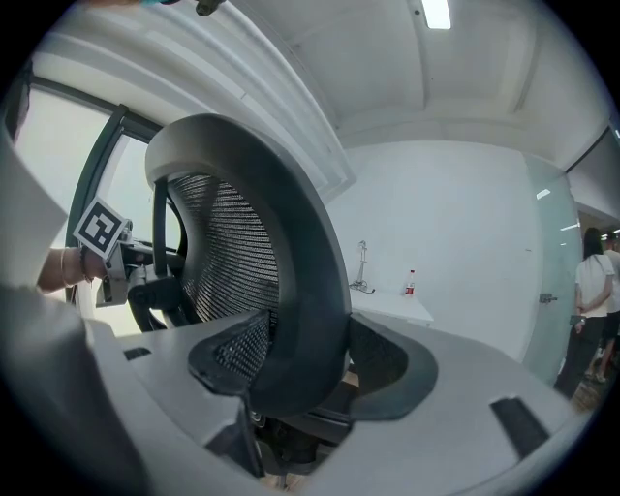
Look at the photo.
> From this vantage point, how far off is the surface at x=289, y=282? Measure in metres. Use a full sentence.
The surface at x=289, y=282 appears at a camera distance of 0.090 m.
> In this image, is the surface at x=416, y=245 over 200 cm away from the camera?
no
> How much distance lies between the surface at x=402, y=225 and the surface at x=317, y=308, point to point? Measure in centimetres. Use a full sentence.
Between the surface at x=402, y=225 and the surface at x=317, y=308, the distance is 141.1 cm.
